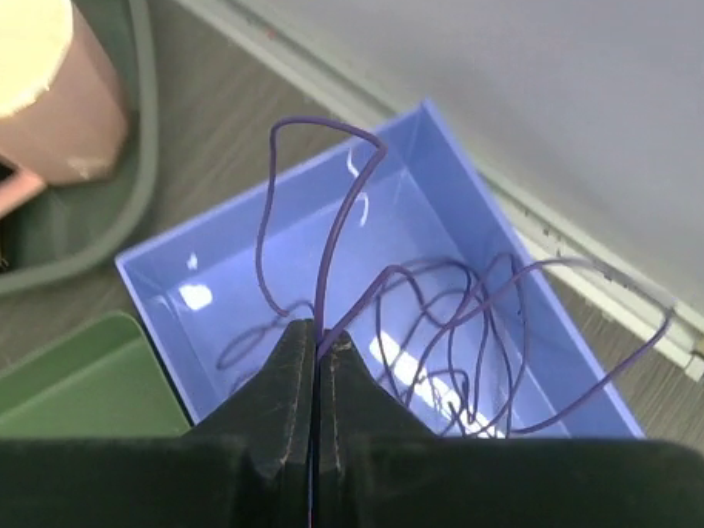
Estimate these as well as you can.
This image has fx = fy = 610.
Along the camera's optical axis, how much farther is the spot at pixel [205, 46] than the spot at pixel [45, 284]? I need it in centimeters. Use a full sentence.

Taking the spot at pixel [45, 284] as the reference, the spot at pixel [205, 46] is farther away by 10.0cm.

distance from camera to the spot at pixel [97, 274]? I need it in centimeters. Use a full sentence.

The spot at pixel [97, 274] appears at a camera distance of 34.1cm.

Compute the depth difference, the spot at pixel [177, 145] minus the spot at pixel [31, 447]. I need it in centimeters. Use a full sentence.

The spot at pixel [177, 145] is more remote from the camera than the spot at pixel [31, 447] by 32.9cm.

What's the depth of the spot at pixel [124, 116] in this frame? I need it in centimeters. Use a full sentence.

From where the picture was taken, the spot at pixel [124, 116] is about 31.5cm away.

